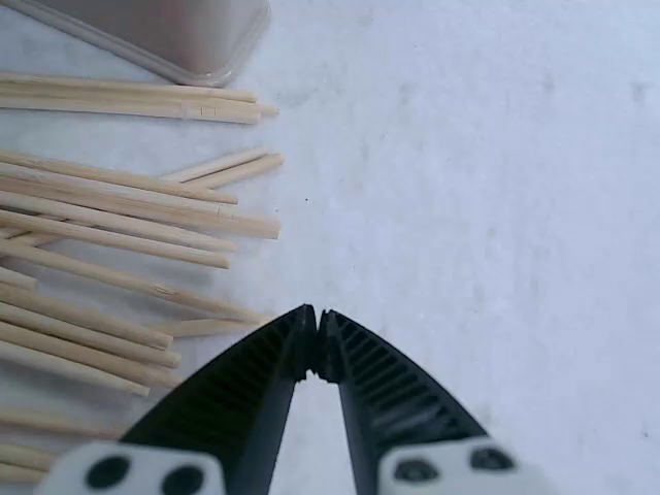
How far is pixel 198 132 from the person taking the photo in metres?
0.206

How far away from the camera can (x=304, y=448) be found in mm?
172

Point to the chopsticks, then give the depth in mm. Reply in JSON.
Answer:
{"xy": [114, 221], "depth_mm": 174}

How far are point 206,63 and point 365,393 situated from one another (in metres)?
0.165

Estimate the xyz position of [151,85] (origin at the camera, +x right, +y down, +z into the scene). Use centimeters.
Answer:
(-8.1, -6.9, 19.9)

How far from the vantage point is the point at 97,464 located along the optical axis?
0.072 m

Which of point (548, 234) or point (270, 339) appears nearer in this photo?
point (270, 339)

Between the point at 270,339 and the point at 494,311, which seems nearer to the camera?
the point at 270,339

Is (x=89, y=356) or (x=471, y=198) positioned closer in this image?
(x=89, y=356)

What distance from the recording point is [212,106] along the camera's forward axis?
205 millimetres

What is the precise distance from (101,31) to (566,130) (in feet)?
0.799

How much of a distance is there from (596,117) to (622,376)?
0.152 meters

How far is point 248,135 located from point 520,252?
142 millimetres

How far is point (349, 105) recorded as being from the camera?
0.234 meters

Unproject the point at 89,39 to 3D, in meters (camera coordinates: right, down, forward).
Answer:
(-0.110, -0.091, 0.204)

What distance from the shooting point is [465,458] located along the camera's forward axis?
2.98 inches

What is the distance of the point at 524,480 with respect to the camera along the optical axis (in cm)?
7.2

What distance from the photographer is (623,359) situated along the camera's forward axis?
0.730 feet
